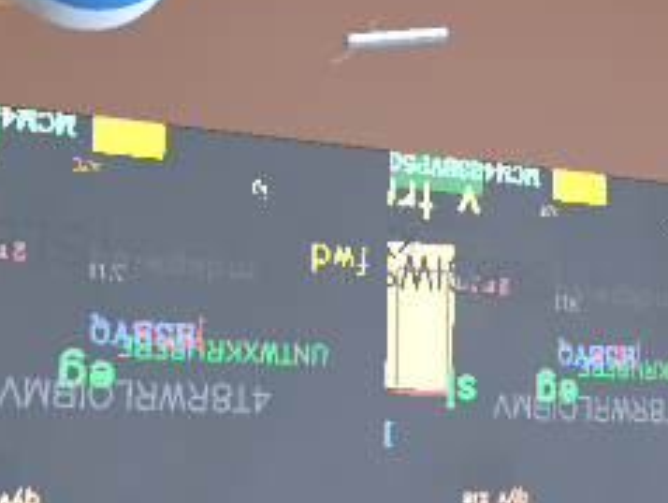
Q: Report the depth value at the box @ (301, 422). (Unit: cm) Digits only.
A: 25.5
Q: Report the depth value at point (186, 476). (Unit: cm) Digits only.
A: 24.3
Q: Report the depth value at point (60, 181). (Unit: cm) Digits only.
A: 24.1
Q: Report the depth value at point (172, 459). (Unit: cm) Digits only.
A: 24.2
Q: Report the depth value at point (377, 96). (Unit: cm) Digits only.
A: 30.6
